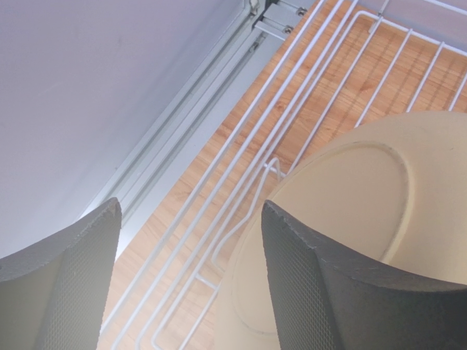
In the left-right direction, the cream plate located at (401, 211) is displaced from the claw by 7.3 cm right.
